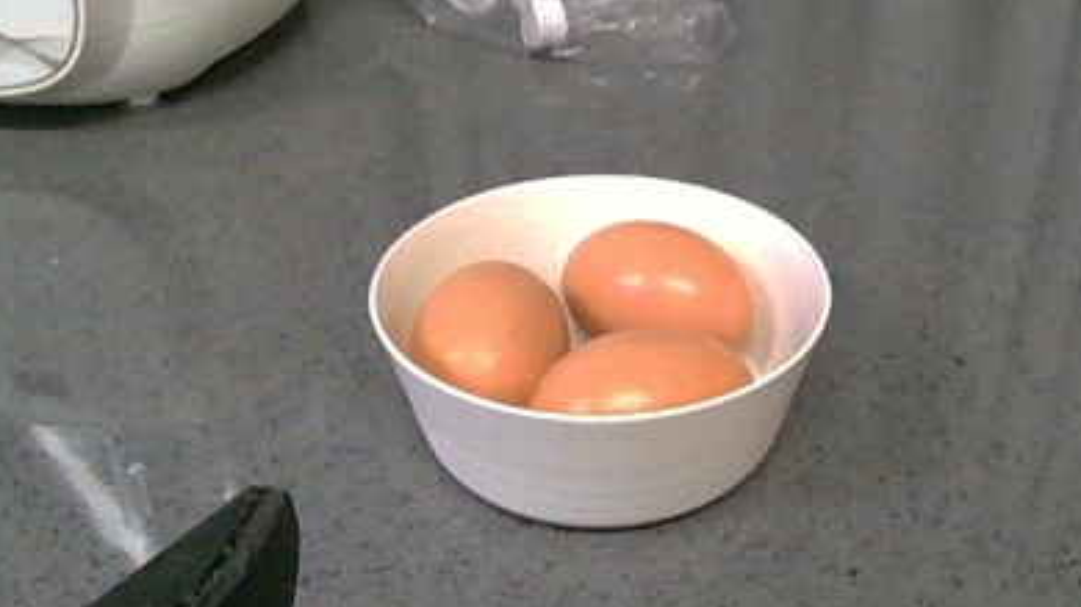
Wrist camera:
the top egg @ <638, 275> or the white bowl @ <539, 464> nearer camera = white bowl
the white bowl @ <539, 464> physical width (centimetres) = 11
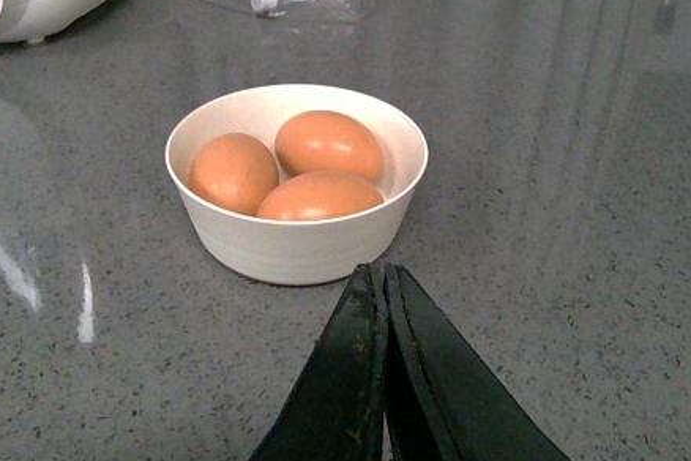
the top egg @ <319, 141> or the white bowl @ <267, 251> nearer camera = white bowl
